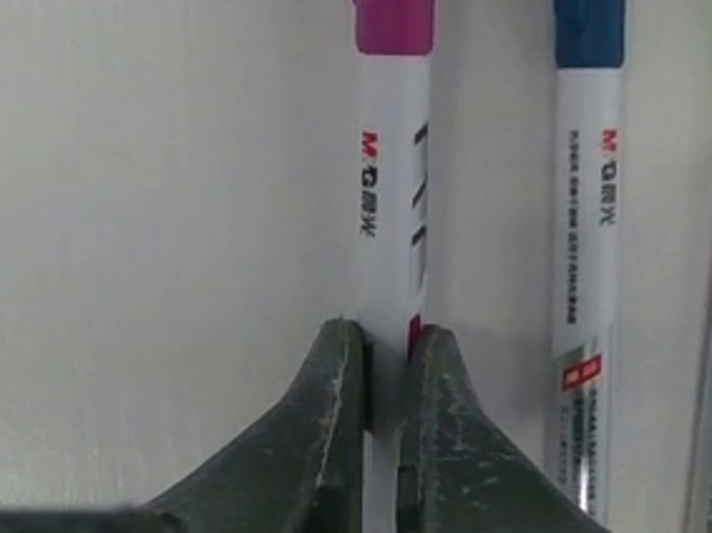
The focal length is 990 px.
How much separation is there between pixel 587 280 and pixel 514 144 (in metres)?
0.03

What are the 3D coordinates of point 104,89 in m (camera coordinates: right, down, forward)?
(-0.036, -0.026, 0.144)

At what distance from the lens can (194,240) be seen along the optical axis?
0.15 meters

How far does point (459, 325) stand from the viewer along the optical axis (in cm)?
15.9

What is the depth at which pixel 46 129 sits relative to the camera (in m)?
0.14

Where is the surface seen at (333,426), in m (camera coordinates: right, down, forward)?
(-0.002, 0.016, 0.103)

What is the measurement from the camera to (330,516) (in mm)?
82

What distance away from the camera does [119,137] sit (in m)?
0.14

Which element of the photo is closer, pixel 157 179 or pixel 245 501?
pixel 245 501

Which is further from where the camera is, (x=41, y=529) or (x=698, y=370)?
(x=698, y=370)

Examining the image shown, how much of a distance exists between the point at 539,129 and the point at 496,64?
13 millimetres

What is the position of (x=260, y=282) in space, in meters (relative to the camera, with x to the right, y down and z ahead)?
(-0.014, 0.002, 0.153)

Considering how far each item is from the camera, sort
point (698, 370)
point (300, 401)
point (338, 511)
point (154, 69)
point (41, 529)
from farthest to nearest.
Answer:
1. point (698, 370)
2. point (154, 69)
3. point (300, 401)
4. point (338, 511)
5. point (41, 529)

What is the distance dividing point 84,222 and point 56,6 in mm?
31

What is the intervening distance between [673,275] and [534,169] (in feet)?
0.10

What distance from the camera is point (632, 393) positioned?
16.6 cm

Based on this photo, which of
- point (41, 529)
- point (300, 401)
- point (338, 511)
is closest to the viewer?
point (41, 529)

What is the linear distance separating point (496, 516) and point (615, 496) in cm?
9.8

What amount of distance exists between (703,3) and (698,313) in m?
0.05

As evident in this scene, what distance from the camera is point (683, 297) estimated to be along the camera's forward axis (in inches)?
6.48

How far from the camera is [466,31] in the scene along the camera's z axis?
0.15 meters

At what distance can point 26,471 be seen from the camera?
152 mm
